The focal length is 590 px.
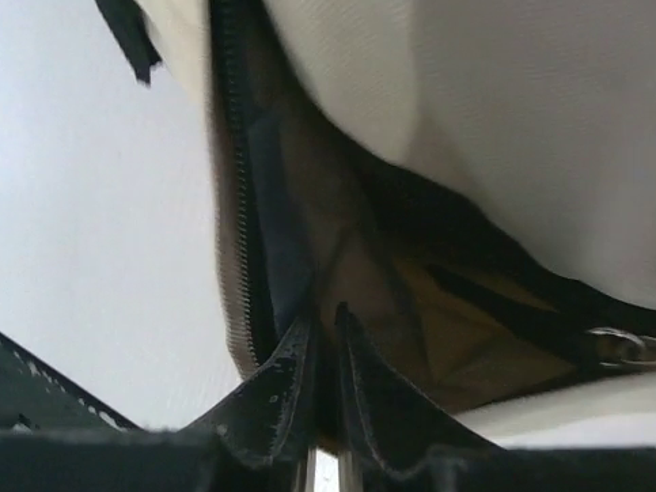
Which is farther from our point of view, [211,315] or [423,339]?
[211,315]

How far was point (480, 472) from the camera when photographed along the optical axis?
1.28 inches

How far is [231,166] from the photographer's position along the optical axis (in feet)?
0.432

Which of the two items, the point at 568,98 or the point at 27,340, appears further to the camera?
the point at 27,340

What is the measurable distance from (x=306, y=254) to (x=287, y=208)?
13 millimetres

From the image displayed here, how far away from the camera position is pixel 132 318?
0.281m

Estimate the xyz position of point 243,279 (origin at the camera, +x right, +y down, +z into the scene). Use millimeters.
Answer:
(-19, 7, 131)

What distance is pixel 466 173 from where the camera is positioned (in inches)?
6.94

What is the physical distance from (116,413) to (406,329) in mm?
202

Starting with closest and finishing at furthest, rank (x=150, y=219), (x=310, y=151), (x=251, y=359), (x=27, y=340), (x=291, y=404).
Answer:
1. (x=291, y=404)
2. (x=251, y=359)
3. (x=310, y=151)
4. (x=150, y=219)
5. (x=27, y=340)

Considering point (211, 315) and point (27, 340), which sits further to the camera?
point (27, 340)

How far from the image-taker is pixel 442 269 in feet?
0.601

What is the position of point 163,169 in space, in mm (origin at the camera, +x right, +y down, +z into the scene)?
(-69, -32, 247)

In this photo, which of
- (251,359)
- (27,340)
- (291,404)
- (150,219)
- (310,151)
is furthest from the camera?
(27,340)

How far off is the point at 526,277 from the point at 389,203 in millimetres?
49

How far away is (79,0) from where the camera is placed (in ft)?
0.794

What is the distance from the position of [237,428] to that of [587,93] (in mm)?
132

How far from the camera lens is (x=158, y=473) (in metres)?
0.033

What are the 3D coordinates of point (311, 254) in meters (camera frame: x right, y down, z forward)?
(-0.004, 0.002, 0.150)

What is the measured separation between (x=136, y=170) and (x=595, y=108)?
0.183 metres

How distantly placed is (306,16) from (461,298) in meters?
0.094

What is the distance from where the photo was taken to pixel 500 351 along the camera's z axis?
0.177 m

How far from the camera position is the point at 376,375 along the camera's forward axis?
0.100 meters
